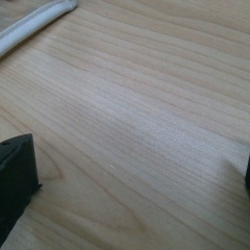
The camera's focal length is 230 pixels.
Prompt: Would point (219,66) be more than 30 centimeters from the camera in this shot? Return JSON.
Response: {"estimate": false}

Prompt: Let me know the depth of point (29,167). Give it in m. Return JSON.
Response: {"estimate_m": 0.078}

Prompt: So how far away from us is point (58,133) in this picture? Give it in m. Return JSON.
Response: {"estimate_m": 0.106}

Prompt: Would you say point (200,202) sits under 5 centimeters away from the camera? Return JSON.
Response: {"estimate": false}

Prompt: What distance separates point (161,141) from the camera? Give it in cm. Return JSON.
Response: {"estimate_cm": 10.5}

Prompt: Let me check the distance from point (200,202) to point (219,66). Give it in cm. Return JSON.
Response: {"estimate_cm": 7.7}

